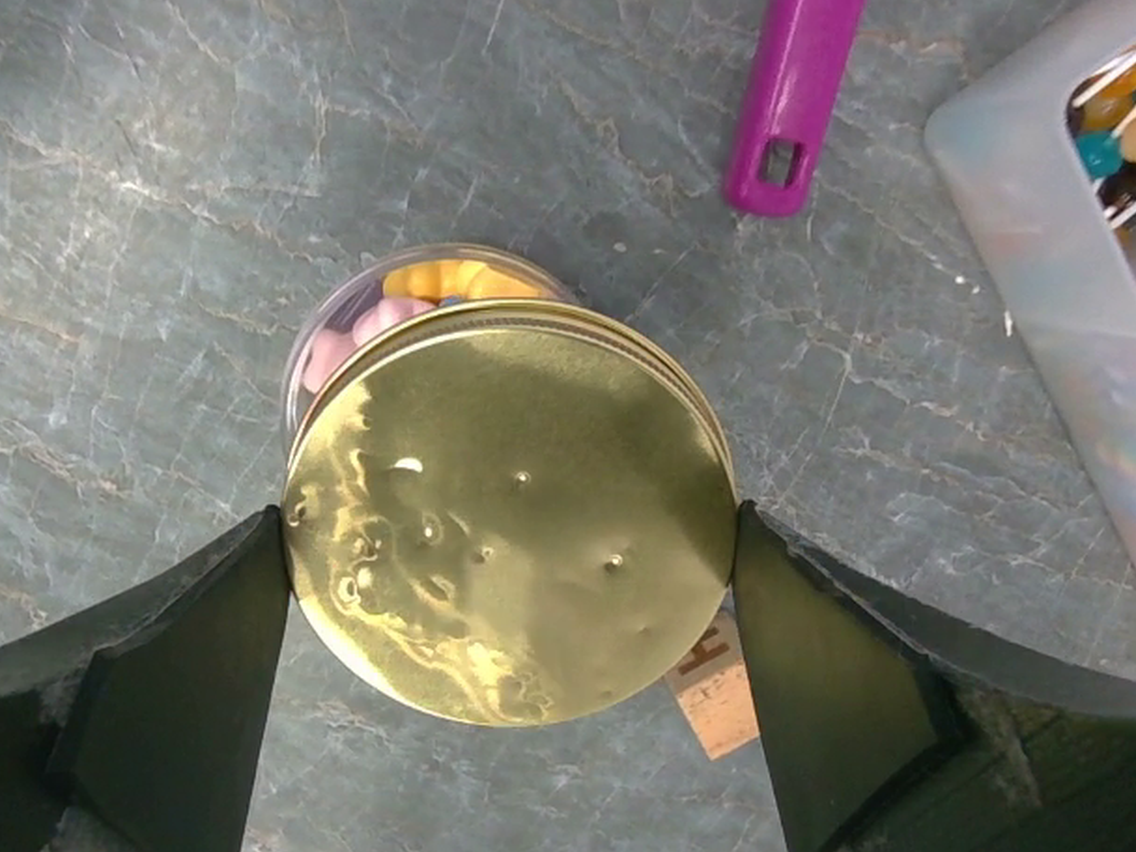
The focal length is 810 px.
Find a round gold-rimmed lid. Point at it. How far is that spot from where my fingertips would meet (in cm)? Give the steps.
Where the fingertips would meet: at (514, 527), depth ≈ 15.0 cm
Round gold-rimmed lid: at (512, 494), depth ≈ 14.1 cm
Ahead = object depth - fingertip depth = 14.1 - 15.0 = -0.9 cm
Right of the fingertips ≈ 0.0 cm
Down from the fingertips ≈ -0.7 cm
Distance = √(ahead² + right² + down²) = √((-0.9)² + 0.0² + (-0.7)²) = 1.1 cm
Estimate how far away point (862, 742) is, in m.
0.093
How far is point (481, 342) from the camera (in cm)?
13.2
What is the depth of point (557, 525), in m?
0.143
